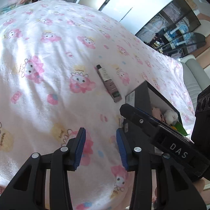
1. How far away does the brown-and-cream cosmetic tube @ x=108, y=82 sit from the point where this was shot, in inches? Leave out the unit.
13
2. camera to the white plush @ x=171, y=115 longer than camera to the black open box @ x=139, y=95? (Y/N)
Y
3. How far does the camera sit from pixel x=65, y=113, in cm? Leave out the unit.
21
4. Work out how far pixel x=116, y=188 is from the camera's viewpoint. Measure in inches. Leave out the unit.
7
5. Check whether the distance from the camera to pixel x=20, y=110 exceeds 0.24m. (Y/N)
N
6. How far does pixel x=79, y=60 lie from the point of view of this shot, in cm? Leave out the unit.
30
